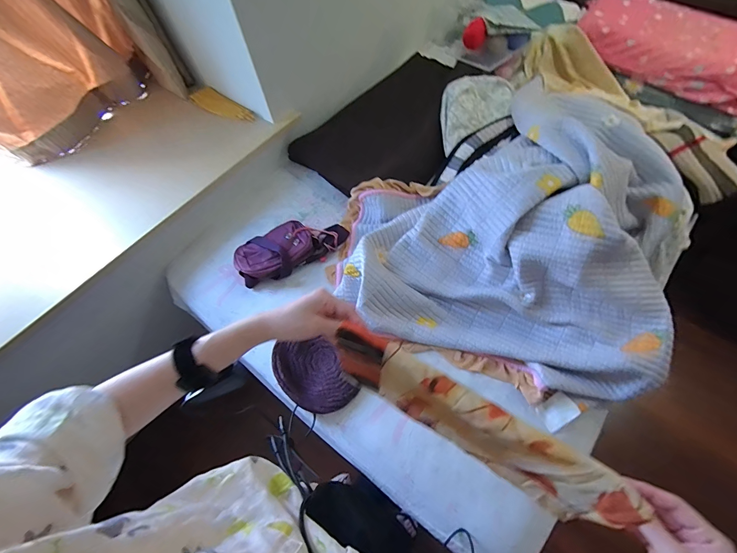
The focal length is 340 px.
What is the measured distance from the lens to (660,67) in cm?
126.2

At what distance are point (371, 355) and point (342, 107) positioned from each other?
1138 mm

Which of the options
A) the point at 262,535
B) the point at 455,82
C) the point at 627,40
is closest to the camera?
the point at 262,535

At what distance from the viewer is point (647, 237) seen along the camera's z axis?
0.823 metres

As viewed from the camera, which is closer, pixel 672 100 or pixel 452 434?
pixel 452 434

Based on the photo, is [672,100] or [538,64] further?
[538,64]

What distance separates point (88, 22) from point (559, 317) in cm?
182.5

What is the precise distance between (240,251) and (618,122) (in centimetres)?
110.7

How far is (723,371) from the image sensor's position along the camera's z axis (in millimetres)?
1679

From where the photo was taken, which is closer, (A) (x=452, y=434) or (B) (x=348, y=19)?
(A) (x=452, y=434)

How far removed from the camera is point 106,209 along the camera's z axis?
131.0 cm

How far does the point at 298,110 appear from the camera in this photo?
1173 millimetres

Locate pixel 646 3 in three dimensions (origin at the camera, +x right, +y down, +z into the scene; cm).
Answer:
(108.8, -106.9, 135.0)

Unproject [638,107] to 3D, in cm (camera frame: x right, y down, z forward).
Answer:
(89.3, -55.9, 113.8)

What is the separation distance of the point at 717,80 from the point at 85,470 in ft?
6.199

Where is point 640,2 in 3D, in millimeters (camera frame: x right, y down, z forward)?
(1066, -1074, 1351)

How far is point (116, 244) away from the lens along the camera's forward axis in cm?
132.7

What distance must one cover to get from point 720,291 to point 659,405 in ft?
2.442

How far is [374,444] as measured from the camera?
795 millimetres

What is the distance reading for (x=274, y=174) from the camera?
1248mm

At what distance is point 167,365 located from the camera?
37.2 cm

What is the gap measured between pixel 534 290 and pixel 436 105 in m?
0.742

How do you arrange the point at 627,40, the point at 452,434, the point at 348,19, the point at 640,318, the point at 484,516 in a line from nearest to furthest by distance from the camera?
the point at 452,434 → the point at 484,516 → the point at 640,318 → the point at 348,19 → the point at 627,40
